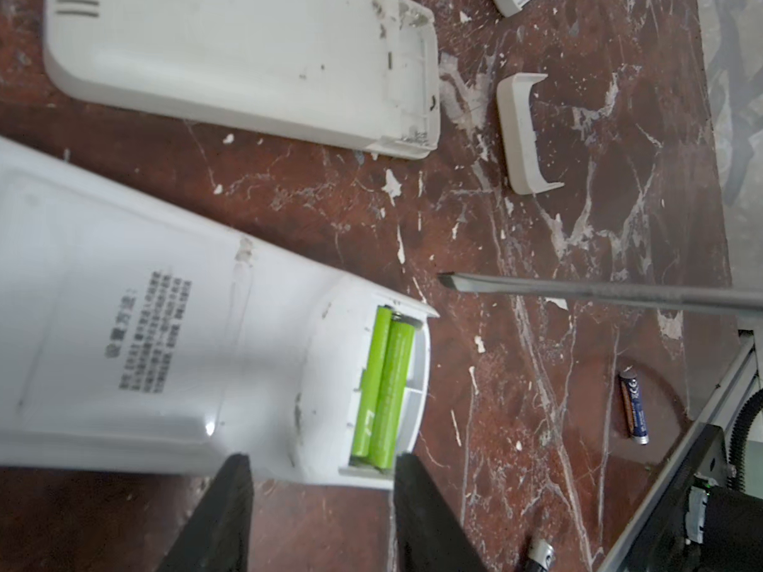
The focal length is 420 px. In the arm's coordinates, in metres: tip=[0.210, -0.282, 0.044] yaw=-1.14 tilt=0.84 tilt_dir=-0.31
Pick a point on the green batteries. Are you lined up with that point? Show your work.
Green batteries: pixel (388, 391)
Where the gripper would land if it went straight down: (277, 458)
Error right in the image ≈ 0.043 m
Error up in the image ≈ 0.010 m
Image right, in the arm's axes = (cos(yaw), sin(yaw)) = (cos(-1.14), sin(-1.14)) = (0.418, -0.909)
Image up, in the arm's axes = (-sin(yaw), cos(yaw)) = (0.909, 0.418)
Move = error right · image right + error up · image up = 0.043 · (0.418, -0.909) + 0.010 · (0.909, 0.418) = (0.027, -0.035) m
Target = tip + move = (0.210, -0.282) + (0.027, -0.035) = (0.237, -0.317) m
Distance to move = √(0.027² + (-0.035)²) = 0.044 m
Lined up (within 0.02 m)? 0.044 ≥ 0.02, so no
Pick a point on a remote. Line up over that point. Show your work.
Remote: pixel (49, 320)
Where the gripper would land if it went straight down: (277, 458)
Error right in the image ≈ -0.051 m
Error up in the image ≈ 0.035 m
Image right, in the arm's axes = (cos(yaw), sin(yaw)) = (cos(-1.14), sin(-1.14)) = (0.418, -0.909)
Image up, in the arm's axes = (-sin(yaw), cos(yaw)) = (0.909, 0.418)
Move = error right · image right + error up · image up = -0.051 · (0.418, -0.909) + 0.035 · (0.909, 0.418) = (0.010, 0.061) m
Target = tip + move = (0.210, -0.282) + (0.010, 0.061) = (0.220, -0.221) m
Distance to move = √(0.010² + 0.061²) = 0.062 m
Lined up already (within 0.02 m)? 0.062 ≥ 0.02, so no
